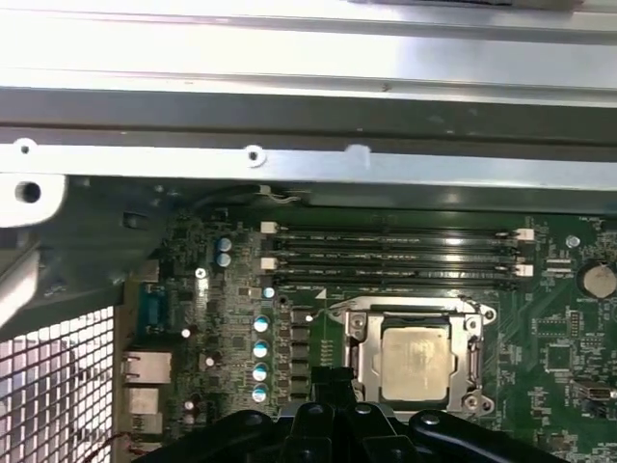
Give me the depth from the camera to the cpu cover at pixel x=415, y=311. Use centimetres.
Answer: Depth: 23 cm.
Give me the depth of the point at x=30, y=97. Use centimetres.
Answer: Depth: 8 cm.
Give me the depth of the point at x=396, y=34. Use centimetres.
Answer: Depth: 26 cm.
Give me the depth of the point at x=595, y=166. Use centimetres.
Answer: Depth: 9 cm.
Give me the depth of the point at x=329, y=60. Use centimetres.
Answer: Depth: 26 cm.
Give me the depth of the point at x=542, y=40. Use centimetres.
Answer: Depth: 26 cm.
